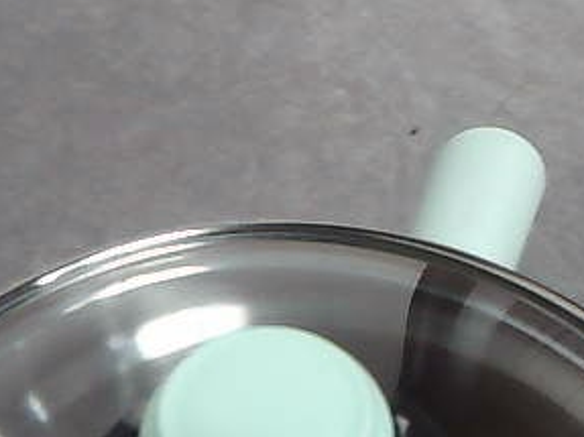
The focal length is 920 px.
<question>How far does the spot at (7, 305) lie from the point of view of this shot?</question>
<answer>18.7 cm</answer>
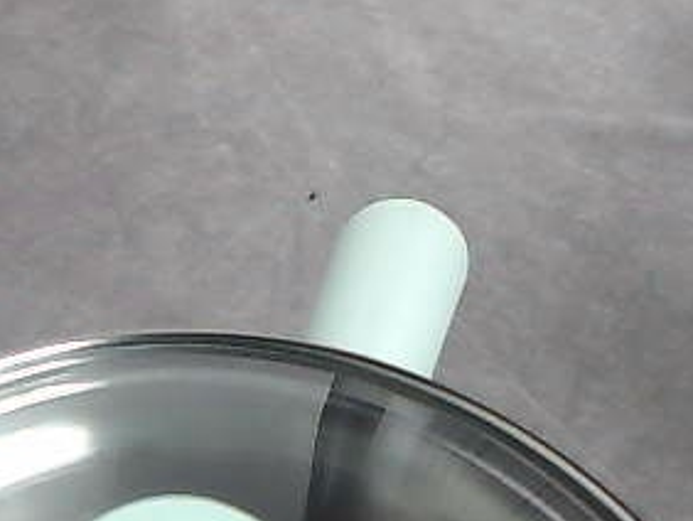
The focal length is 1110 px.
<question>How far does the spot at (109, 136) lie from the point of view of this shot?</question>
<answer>48.4 cm</answer>
